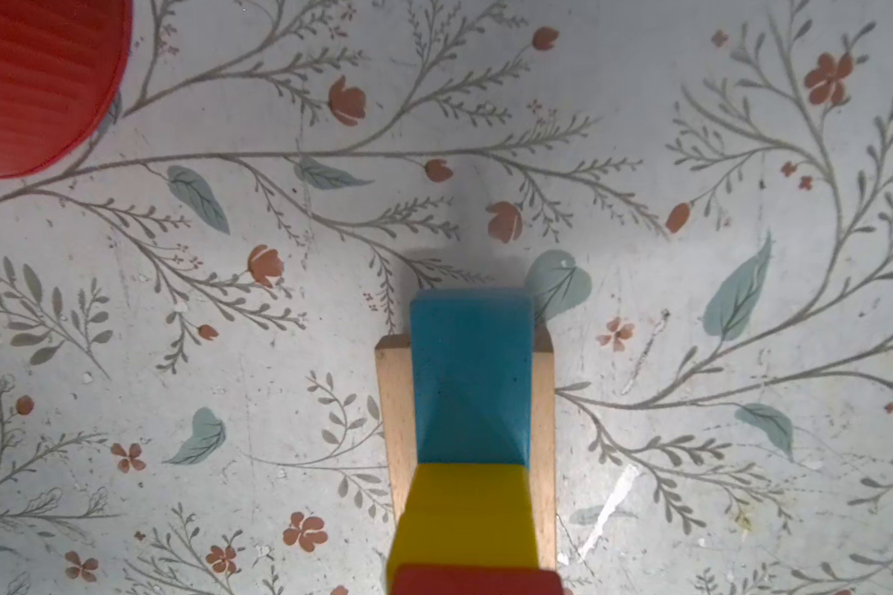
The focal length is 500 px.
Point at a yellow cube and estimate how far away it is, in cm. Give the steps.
Position in the image: (465, 522)
Endpoints: (397, 527), (530, 511)
Span in the image = √((530 − 397)² + (527 − 511)²) = 134 px
Physical span ≈ 2.9 cm
Depth = focal length × physical span ÷ span in the image = 500 × 2.9 ÷ 134 = 10.8 cm
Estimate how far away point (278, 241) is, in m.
0.159
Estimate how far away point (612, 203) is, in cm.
15.2
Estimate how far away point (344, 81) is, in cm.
14.4
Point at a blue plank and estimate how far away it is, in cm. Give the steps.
Position in the image: (470, 328)
Endpoints: (414, 377), (531, 377)
Span in the image = 531 − 414 = 117 px
Physical span ≈ 2.9 cm
Depth = focal length × physical span ÷ span in the image = 500 × 2.9 ÷ 117 = 12.4 cm
